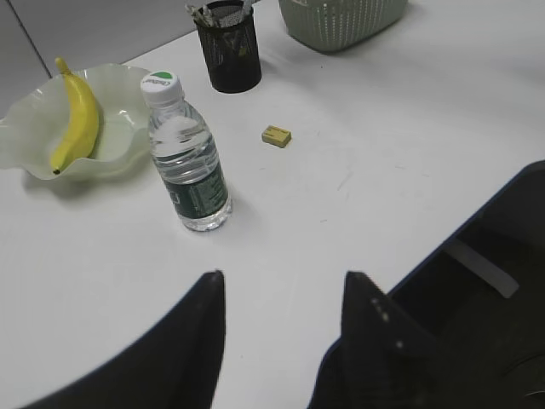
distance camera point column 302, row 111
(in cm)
roughly 56.5 cm

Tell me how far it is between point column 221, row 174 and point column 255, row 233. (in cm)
roughly 7.2 cm

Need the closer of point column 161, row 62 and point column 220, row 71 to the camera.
point column 220, row 71

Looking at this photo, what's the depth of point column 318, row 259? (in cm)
roughly 40.9 cm

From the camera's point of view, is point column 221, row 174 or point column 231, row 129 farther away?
point column 231, row 129

